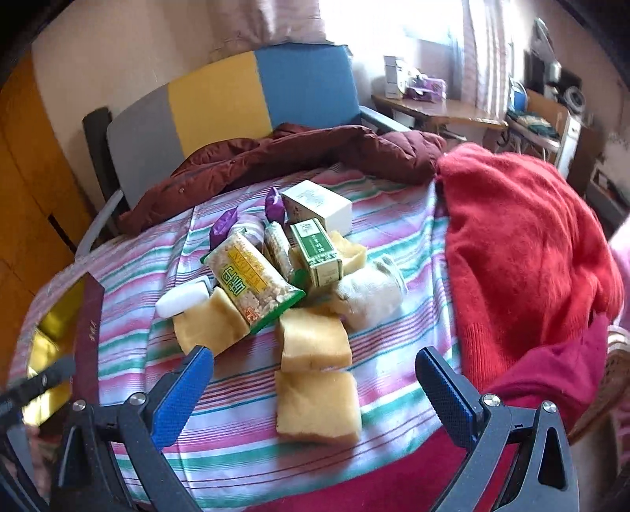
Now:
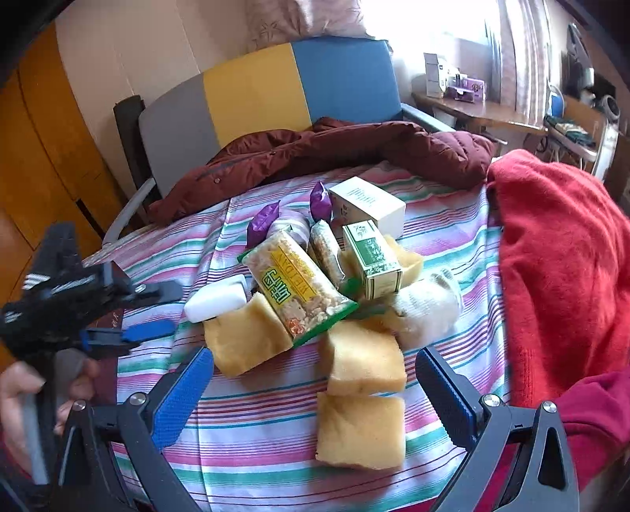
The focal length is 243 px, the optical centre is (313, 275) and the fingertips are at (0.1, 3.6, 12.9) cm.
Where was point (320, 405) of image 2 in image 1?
[277, 382]
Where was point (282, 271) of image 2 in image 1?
[238, 267]
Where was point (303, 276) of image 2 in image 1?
[255, 270]
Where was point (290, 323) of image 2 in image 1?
[246, 311]
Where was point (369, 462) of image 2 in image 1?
[325, 431]
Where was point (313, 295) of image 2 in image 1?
[264, 286]
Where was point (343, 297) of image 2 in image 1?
[291, 286]
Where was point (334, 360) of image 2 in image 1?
[285, 340]
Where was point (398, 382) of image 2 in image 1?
[344, 357]
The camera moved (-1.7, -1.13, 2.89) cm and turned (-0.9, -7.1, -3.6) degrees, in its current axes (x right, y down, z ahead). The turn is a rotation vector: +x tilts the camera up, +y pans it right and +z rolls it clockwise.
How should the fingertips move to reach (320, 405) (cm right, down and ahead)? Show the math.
Same point in image 1: (277, 382)
Lens distortion: too large to triangulate
Estimated depth ≈ 16.3 cm
Right of the camera ≈ 0.5 cm
Down from the camera ≈ 9.7 cm
Offset = (right, down, depth) - fingertips = (0.5, 9.7, 16.3) - (0.1, 3.6, 12.9) = (0.4, 6.1, 3.4) cm
Between the fingers? no
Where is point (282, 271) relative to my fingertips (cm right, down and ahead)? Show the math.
Same point in image 1: (238, 267)
Lens distortion: too large to triangulate
Estimated depth ≈ 20.5 cm
Right of the camera = (x - centre x) · depth / focal length = (282 - 313) · 20.5 / 243 = -2.6 cm
Down from the camera = (y - centre y) · depth / focal length = (271 - 275) · 20.5 / 243 = -0.3 cm
Offset = (right, down, depth) - fingertips = (-2.6, -0.3, 20.5) - (0.1, 3.6, 12.9) = (-2.7, -3.9, 7.6) cm
Between the fingers? no
